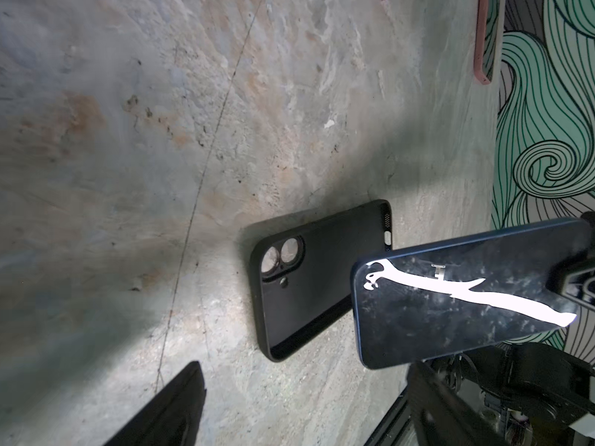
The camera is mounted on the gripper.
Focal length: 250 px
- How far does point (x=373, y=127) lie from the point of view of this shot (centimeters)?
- Approximately 21.7 cm.
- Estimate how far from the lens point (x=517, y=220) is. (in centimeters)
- Approximately 58.0 cm.
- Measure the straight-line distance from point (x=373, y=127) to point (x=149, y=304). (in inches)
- Approximately 7.9 in.
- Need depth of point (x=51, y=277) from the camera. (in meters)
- Approximately 0.090 m.
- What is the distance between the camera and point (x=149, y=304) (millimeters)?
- Approximately 111 mm.
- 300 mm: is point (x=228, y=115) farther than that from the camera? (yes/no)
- No.
